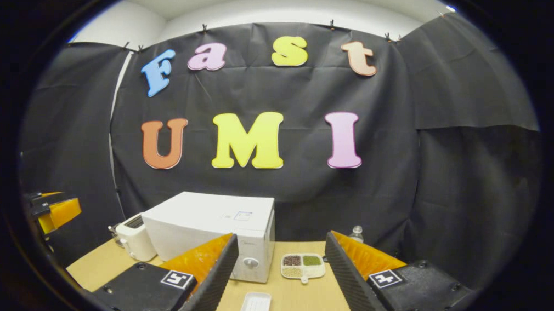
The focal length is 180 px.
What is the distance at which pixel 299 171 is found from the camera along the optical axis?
0.846 meters

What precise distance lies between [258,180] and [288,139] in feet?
0.893

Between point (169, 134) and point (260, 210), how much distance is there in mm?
720

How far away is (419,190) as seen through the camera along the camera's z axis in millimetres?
709

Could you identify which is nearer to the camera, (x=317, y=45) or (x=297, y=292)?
(x=297, y=292)

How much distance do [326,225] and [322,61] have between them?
1018 millimetres

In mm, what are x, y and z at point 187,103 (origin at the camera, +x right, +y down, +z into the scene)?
(-488, -332, 842)

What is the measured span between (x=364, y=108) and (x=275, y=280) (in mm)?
944

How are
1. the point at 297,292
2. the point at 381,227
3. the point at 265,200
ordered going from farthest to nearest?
the point at 381,227, the point at 265,200, the point at 297,292

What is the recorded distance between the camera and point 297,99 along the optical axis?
2.837ft

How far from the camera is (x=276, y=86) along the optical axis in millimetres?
862

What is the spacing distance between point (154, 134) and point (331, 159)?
100.1 centimetres

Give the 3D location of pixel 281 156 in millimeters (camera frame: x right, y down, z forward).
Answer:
(20, 7, 866)

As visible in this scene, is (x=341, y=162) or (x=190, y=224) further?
(x=341, y=162)

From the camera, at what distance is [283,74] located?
851 mm

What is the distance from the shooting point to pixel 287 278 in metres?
0.471

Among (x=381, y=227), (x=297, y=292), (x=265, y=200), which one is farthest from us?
(x=381, y=227)

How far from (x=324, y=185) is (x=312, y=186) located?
60 mm

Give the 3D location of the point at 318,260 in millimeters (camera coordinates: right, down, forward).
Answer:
(167, 469, 570)

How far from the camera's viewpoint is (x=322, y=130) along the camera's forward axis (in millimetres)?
841

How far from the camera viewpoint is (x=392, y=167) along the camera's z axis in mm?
775

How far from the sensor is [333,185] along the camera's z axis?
2.700 ft

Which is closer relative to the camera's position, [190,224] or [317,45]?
[190,224]
